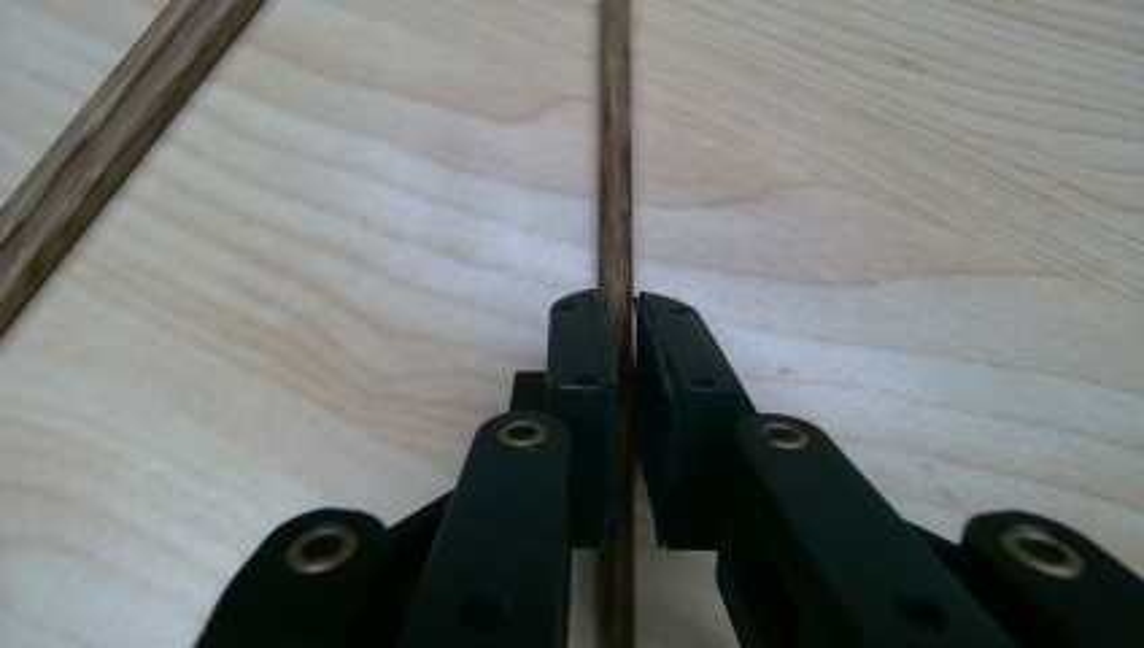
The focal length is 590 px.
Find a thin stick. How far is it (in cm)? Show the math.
Location: (58, 201)
Endpoints: (73, 121), (130, 167)
Size in pixels = sqrt((130 - 73)^2 + (167 - 121)^2) = 73 px
Physical size ≈ 1.4 cm
Distance from the camera = focal length * physical size / size in pixels = 590 * 1.4 / 73 = 11.3 cm
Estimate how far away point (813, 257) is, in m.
0.123
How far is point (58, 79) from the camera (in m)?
0.131
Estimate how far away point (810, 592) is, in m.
0.053
